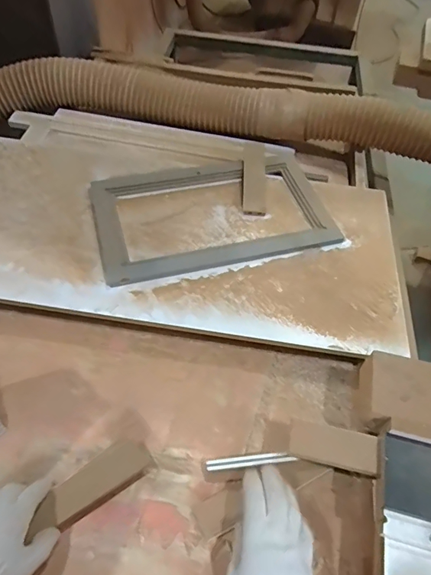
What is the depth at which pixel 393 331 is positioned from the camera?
2.207ft

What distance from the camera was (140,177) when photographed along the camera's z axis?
86.0 centimetres

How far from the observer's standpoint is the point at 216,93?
3.335 feet

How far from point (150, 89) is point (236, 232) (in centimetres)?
50.2

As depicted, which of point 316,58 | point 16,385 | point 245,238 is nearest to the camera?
point 16,385

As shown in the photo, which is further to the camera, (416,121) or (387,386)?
(416,121)

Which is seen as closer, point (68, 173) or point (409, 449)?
point (409, 449)

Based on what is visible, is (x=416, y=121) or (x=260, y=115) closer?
(x=416, y=121)

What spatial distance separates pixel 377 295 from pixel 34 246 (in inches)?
23.44

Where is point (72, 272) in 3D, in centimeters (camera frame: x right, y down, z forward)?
(-24.0, -2.5, 71.1)

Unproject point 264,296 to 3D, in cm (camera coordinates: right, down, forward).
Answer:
(8.2, 1.5, 70.3)

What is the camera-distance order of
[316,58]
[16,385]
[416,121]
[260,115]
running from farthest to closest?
[316,58] > [260,115] > [416,121] > [16,385]

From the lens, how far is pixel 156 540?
536 mm

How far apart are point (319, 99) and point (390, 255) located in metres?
0.415

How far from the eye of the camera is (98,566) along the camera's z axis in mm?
514

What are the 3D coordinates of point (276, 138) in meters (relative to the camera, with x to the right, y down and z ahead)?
(0.144, -0.353, 1.010)

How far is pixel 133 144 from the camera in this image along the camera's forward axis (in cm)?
96.3

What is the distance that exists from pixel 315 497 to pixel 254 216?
1.597 ft

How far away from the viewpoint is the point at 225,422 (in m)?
0.627

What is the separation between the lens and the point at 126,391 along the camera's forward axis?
0.652 metres

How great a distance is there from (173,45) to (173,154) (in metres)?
0.843

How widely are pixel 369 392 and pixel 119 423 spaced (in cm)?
34.9

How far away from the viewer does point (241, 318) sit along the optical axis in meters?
0.673
